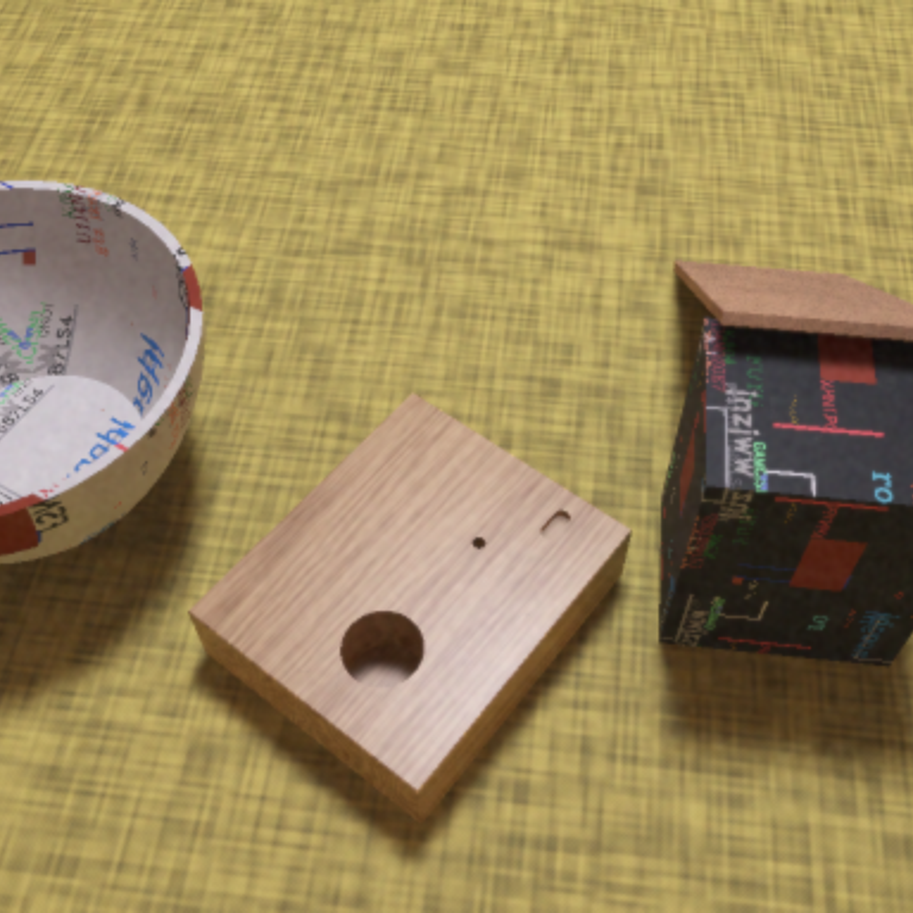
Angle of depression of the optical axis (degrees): 55°
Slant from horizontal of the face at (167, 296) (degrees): 73°
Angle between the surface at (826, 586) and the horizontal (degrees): 90°
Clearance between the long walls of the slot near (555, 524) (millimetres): 7 millimeters
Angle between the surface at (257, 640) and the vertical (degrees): 90°
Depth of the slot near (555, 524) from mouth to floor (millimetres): 4 millimeters
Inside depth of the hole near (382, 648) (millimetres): 28 millimeters
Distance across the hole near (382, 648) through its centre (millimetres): 30 millimeters
